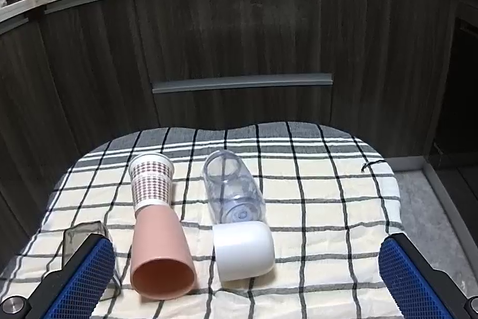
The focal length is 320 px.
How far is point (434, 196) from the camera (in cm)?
106.2
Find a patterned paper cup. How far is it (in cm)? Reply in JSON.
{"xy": [152, 171], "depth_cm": 45.6}
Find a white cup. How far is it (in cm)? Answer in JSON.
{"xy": [245, 251], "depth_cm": 33.3}
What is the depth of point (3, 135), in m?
0.77
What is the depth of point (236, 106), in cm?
106.1
